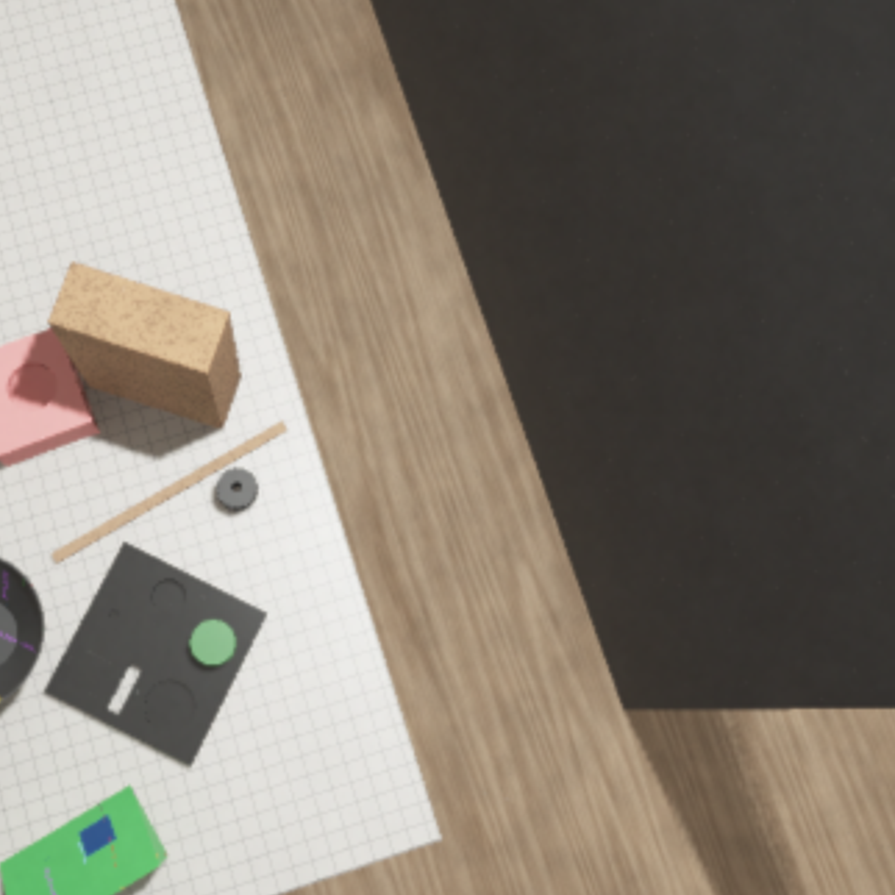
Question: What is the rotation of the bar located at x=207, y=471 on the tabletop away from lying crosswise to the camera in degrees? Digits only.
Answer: 32

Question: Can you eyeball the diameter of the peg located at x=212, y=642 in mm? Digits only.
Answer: 33

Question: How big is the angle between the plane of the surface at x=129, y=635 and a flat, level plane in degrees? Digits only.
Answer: 1

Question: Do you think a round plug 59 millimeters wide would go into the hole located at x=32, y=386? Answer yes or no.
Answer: no

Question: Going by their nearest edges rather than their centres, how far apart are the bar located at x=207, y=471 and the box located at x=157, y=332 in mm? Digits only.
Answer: 18

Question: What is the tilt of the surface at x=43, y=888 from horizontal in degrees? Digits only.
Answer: 44

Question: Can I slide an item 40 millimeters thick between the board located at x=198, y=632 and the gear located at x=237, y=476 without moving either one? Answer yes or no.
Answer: yes

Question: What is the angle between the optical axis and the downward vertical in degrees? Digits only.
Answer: 14

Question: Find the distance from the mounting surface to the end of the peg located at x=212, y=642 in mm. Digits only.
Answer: 16

